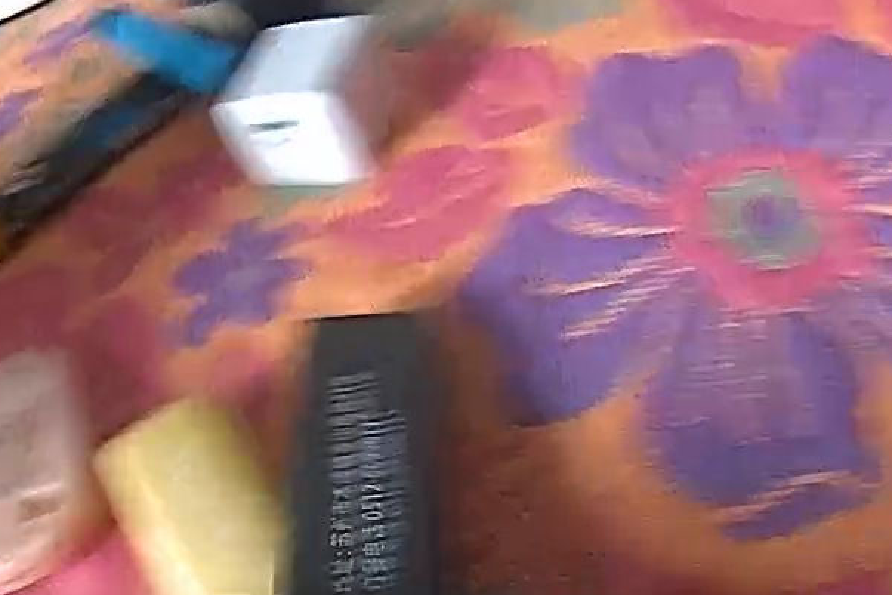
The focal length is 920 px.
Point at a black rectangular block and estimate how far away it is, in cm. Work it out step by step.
Pixel: (372, 529)
Edge pixels: (281, 550), (443, 550)
Size in pixels = 443 − 281 = 162 px
Actual size ≈ 2.3 cm
Distance from the camera = focal length × actual size ÷ size in pixels = 920 × 2.3 ÷ 162 = 13.1 cm
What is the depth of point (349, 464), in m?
0.138
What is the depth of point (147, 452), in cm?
15.1
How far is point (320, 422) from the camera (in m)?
0.144
